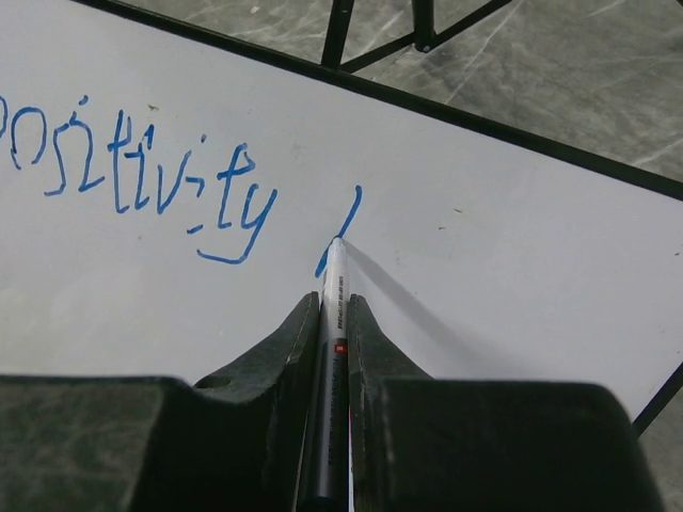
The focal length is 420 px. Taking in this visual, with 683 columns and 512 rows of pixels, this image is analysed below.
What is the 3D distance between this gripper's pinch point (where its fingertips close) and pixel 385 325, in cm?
6.1

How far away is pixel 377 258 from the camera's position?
0.194m

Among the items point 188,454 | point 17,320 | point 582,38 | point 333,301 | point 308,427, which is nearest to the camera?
point 188,454

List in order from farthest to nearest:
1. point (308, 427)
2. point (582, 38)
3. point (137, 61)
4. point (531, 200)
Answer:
point (582, 38)
point (137, 61)
point (531, 200)
point (308, 427)

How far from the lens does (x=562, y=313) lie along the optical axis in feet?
0.583

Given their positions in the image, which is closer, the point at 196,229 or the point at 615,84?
the point at 196,229

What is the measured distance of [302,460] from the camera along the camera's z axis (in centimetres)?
9.4

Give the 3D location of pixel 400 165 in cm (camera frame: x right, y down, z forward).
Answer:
(2.2, -3.8, 17.8)

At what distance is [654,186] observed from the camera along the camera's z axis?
0.508 ft

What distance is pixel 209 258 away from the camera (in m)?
0.219

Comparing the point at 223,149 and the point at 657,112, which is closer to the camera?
the point at 223,149

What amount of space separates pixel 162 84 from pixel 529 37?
34.7cm

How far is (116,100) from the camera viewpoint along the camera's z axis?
0.667ft

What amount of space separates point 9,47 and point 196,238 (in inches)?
5.23

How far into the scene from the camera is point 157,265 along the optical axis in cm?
22.9

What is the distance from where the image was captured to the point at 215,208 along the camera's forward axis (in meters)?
0.209

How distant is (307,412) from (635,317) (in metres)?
0.145

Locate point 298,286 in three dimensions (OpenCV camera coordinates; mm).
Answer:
(-26, 16, 210)

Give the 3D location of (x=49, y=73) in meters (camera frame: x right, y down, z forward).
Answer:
(-0.151, -0.091, 0.207)

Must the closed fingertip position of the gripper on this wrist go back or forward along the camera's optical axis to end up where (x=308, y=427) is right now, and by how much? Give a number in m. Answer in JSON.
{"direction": "back", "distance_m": 0.050}

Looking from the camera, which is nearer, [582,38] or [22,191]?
[22,191]

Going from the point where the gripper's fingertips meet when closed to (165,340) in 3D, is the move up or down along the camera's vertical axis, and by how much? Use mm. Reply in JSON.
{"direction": "down", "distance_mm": 32}

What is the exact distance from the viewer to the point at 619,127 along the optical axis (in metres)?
0.347

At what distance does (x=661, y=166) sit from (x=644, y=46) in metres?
0.119

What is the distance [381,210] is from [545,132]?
24.8 cm

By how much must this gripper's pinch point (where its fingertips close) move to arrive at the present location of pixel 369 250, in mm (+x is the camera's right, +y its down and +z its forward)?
(15, -20, 44)

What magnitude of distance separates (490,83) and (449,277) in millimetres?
273
